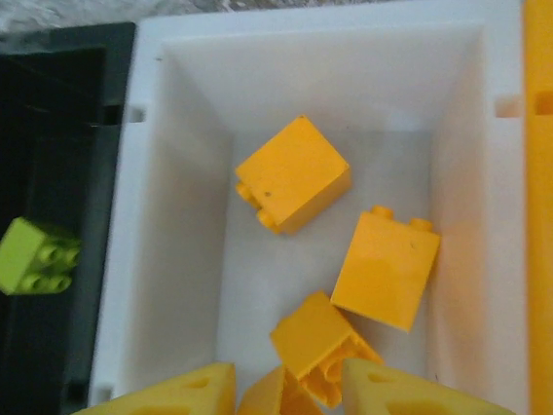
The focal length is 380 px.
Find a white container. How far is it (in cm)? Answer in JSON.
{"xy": [411, 87], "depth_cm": 13.8}
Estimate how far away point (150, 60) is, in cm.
12.5
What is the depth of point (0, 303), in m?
0.199
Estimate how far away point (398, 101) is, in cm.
15.0
